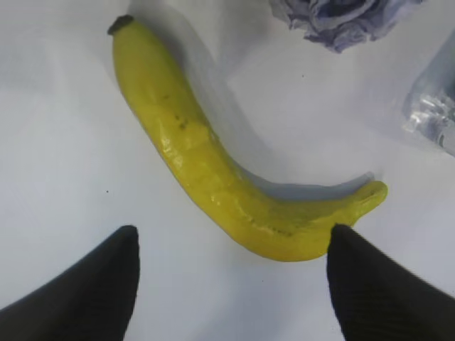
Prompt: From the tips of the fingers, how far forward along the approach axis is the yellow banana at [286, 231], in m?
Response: 0.079 meters

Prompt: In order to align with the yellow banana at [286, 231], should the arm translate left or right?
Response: right

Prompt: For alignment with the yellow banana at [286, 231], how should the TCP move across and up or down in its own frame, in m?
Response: right: 0.032 meters; down: 0.043 meters

